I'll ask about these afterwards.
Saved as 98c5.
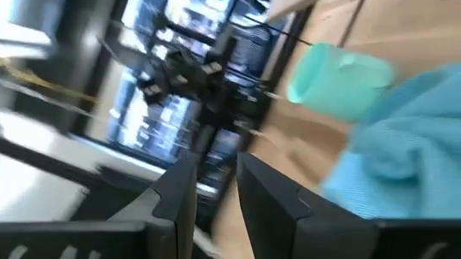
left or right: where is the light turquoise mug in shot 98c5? Right.
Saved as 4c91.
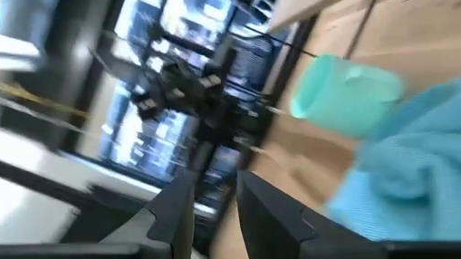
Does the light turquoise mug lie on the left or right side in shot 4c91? Right.
